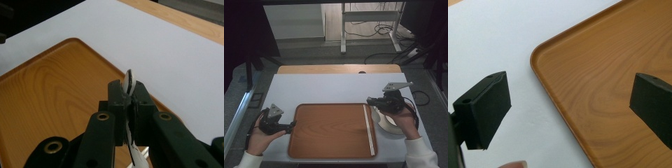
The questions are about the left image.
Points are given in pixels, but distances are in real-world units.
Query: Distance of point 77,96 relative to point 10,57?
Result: 27.2 cm
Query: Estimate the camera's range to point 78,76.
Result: 34.7 cm
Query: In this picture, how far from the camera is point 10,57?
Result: 43.4 cm
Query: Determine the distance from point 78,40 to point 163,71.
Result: 24.1 cm
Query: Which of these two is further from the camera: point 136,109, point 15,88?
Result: point 15,88
